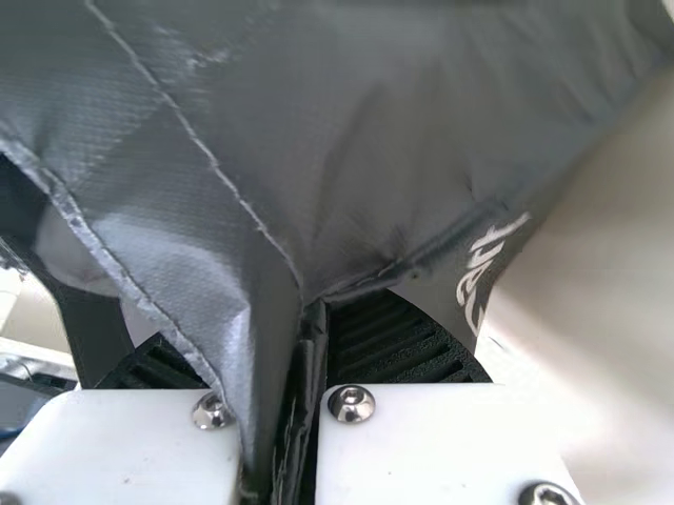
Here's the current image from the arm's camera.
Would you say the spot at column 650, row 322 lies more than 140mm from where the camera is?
Yes.
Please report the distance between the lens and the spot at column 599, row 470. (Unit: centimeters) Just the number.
24
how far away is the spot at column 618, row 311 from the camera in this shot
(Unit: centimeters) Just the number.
27
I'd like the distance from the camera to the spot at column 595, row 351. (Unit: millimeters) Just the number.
271
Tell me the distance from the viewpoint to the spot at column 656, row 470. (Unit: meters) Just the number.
0.22
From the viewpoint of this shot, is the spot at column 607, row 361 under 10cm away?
No.
